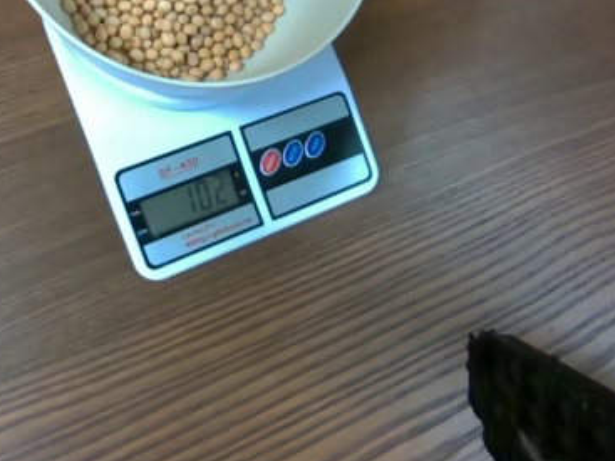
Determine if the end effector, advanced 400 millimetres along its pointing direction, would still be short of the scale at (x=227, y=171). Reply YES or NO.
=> NO.
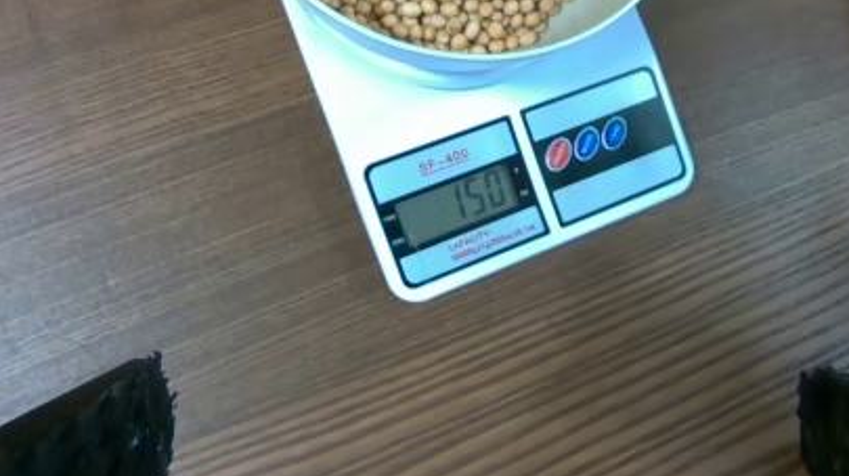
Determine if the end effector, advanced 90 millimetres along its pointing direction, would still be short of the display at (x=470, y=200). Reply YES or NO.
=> YES.
